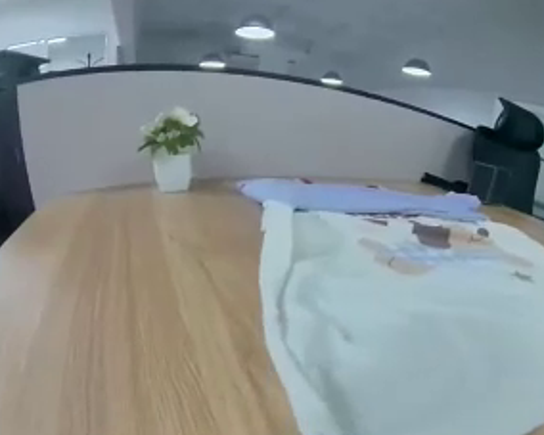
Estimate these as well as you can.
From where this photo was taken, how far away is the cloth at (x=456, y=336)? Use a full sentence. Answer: The cloth at (x=456, y=336) appears at a camera distance of 16.2 cm.
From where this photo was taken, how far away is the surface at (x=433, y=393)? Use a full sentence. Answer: The surface at (x=433, y=393) appears at a camera distance of 11.8 cm.
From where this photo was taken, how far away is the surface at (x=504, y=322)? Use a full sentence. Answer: The surface at (x=504, y=322) appears at a camera distance of 17.3 cm.
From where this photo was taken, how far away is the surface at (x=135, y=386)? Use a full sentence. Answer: The surface at (x=135, y=386) appears at a camera distance of 13.2 cm.
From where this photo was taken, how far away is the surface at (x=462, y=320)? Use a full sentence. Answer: The surface at (x=462, y=320) appears at a camera distance of 17.9 cm.
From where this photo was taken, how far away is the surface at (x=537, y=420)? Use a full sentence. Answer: The surface at (x=537, y=420) appears at a camera distance of 9.2 cm.
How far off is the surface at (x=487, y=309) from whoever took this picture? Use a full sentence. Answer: From the lens, the surface at (x=487, y=309) is about 19.1 cm away.
